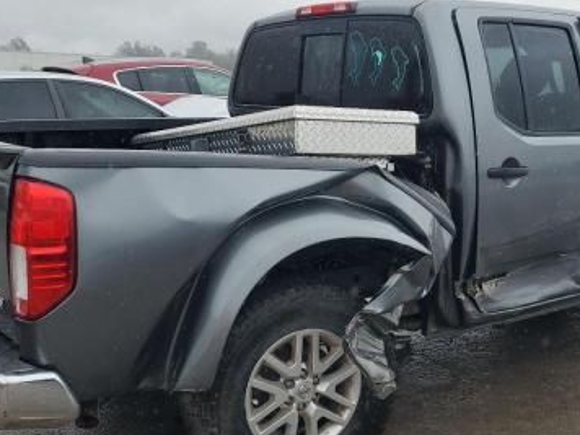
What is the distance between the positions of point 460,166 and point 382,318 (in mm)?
762

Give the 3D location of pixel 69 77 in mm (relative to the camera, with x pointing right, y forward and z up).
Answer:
(-1946, 7412, 1237)

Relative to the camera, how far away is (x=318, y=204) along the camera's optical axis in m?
3.04

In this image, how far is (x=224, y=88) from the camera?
11.3 metres

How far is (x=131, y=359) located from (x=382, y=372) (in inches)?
38.8

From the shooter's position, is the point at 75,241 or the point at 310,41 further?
the point at 310,41

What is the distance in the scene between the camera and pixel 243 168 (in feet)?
9.25

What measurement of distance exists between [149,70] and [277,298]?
317 inches

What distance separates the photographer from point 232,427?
290 cm

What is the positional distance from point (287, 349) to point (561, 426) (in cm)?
147

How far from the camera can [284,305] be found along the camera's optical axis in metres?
2.98

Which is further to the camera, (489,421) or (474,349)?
(474,349)

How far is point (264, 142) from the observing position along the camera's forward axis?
331 cm

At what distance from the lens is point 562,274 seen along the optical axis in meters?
4.01

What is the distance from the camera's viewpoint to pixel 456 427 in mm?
3696

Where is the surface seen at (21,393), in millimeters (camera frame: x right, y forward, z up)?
(-805, 2511, -530)

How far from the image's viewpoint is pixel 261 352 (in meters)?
2.93

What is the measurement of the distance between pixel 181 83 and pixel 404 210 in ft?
25.9

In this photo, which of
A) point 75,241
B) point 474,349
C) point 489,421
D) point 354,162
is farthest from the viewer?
point 474,349

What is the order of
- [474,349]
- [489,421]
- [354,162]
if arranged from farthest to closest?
1. [474,349]
2. [489,421]
3. [354,162]

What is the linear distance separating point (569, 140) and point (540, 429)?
1.36 m

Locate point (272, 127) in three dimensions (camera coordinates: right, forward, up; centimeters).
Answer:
(-7, 323, 35)

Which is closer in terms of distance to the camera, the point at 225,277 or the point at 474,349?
the point at 225,277
